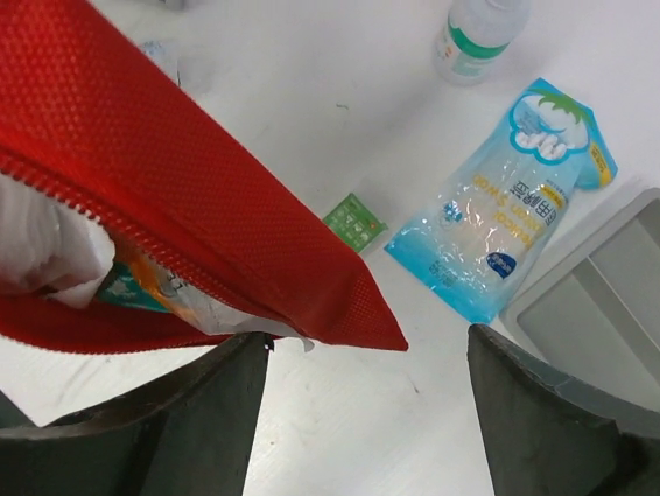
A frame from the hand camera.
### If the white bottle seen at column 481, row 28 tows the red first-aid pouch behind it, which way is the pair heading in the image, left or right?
Right.

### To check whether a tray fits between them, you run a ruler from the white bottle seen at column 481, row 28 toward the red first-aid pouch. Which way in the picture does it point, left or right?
Left.

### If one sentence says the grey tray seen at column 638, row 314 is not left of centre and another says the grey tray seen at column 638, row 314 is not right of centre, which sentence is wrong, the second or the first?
The second.

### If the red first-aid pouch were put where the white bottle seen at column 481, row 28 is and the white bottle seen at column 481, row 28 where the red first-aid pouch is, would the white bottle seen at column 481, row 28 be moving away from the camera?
No.

